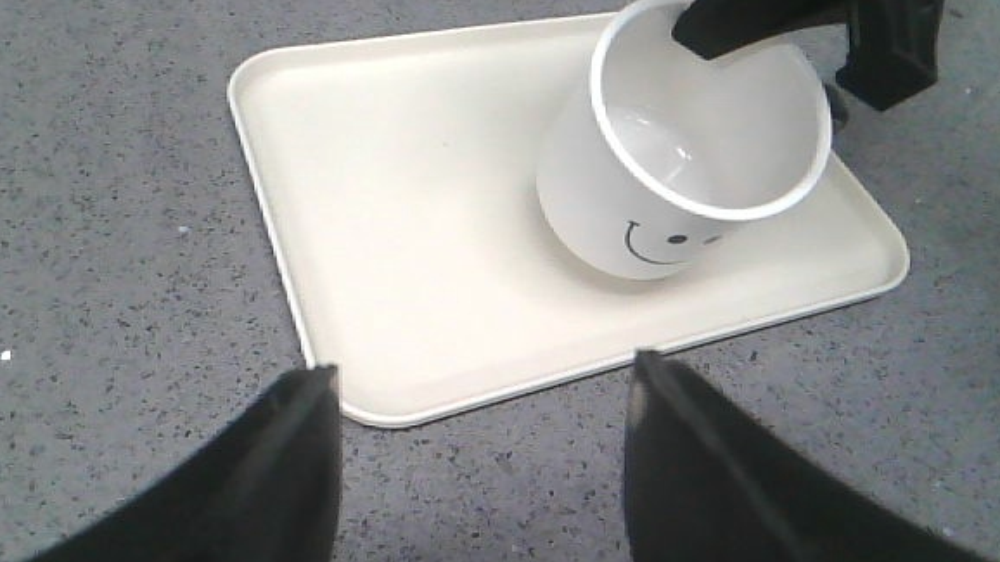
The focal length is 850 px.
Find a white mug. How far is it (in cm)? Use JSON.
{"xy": [675, 147], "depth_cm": 38.1}
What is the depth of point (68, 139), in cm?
38.8
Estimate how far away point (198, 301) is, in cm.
34.6
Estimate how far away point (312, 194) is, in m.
0.390
